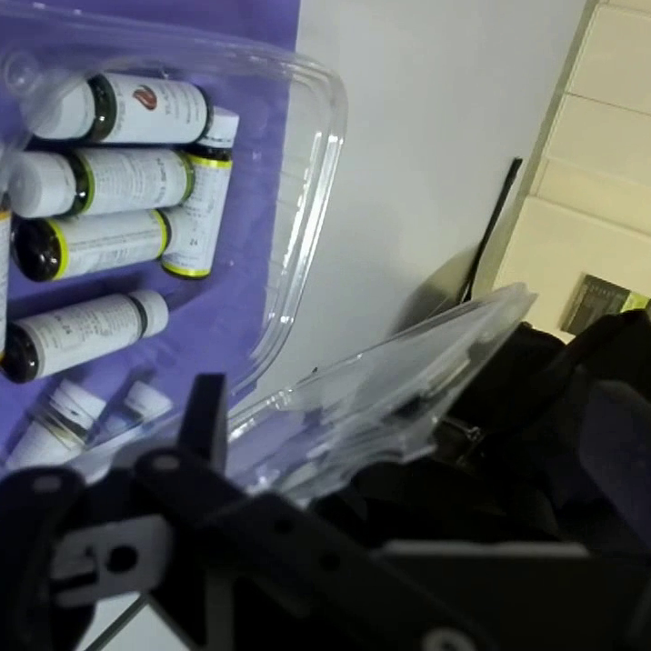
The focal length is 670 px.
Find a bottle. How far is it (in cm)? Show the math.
Pixel: (61, 338)
Endpoints: (74, 305), (90, 359)
Size in the image = √((90 − 74)² + (359 − 305)²) = 56 px
True size ≈ 2.3 cm
Distance = focal length × true size ÷ size in the image = 670 × 2.3 ÷ 56 = 27.5 cm
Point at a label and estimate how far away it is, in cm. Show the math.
Pixel: (162, 111)
Endpoints: (154, 143), (155, 79)
Size in the image = √((155 − 154)² + (143 − 79)²) = 64 px
True size ≈ 2.3 cm
Distance = focal length × true size ÷ size in the image = 670 × 2.3 ÷ 64 = 24.1 cm
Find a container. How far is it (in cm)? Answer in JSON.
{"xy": [33, 45], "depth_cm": 22.0}
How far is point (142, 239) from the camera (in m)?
0.268
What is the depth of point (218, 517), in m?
0.094
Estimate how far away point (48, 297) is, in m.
0.271
